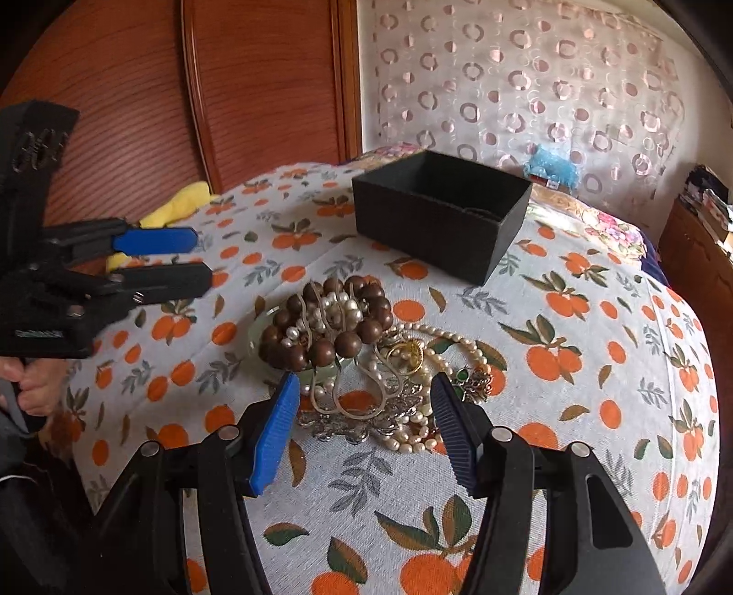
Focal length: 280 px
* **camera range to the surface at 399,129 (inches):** 73.9
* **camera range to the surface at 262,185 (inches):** 14.9
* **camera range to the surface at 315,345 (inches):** 5.7
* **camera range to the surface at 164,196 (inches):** 26.3
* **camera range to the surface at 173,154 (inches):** 24.6
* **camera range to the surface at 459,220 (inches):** 7.0
